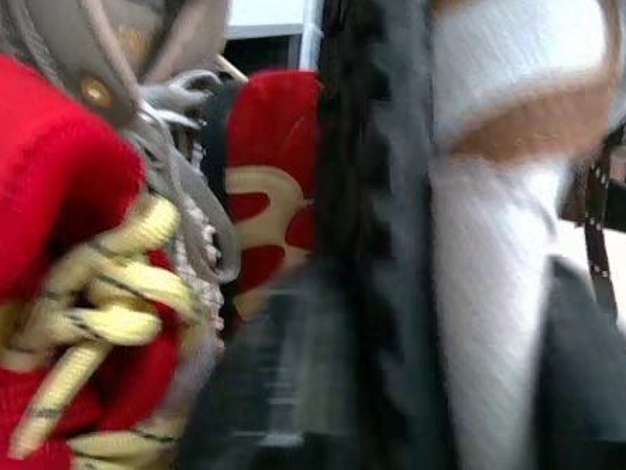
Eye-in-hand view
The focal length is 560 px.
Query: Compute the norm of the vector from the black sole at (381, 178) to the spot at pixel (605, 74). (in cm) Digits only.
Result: 3.2
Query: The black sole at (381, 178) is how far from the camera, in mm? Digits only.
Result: 66
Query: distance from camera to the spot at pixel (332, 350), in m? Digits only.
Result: 0.063
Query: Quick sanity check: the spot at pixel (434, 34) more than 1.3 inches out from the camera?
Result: yes
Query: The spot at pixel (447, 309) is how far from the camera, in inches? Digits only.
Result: 2.4
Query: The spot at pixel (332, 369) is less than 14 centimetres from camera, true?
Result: yes
